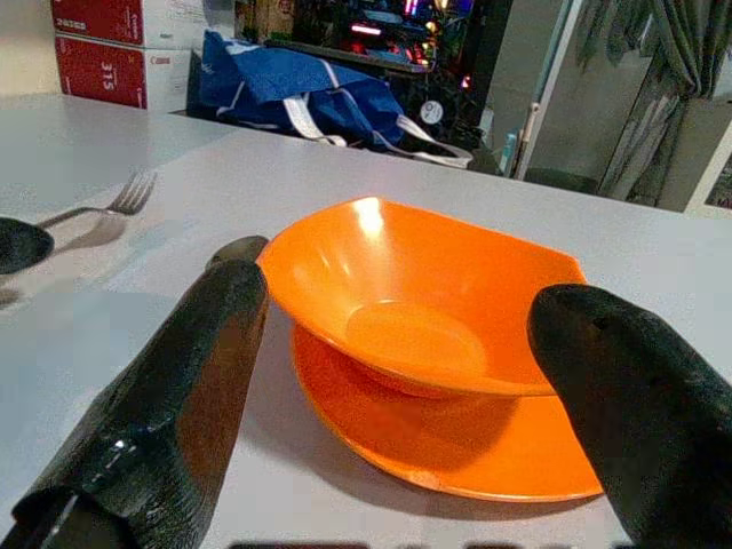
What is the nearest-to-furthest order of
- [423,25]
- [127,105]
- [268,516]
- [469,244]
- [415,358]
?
[268,516]
[415,358]
[469,244]
[127,105]
[423,25]

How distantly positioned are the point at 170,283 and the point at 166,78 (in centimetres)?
60.8

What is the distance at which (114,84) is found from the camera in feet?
2.383

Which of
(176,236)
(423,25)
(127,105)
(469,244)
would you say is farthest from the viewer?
(423,25)

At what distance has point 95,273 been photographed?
29.3cm

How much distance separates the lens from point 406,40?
1.131 m

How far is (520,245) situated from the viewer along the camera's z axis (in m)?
0.296

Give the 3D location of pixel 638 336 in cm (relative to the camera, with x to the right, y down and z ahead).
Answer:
(4.3, 1.0, 7.2)

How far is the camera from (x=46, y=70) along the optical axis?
711mm

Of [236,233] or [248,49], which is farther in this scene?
[248,49]

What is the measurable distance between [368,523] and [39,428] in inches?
5.42

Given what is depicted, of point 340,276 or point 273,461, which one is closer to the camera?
point 273,461

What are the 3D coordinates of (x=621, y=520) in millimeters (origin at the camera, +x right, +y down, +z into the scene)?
(43, 42, 78)

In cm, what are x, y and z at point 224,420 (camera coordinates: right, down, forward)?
(-2.3, 2.5, 7.6)

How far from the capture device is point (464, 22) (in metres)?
1.074

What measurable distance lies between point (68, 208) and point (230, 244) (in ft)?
0.466

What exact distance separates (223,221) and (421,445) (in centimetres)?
26.9

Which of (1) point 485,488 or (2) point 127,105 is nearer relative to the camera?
(1) point 485,488

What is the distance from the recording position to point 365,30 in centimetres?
110.8

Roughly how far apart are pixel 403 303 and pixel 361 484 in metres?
0.126

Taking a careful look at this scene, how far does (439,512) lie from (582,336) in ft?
0.424

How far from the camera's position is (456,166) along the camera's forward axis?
0.760 meters

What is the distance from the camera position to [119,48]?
2.309 ft
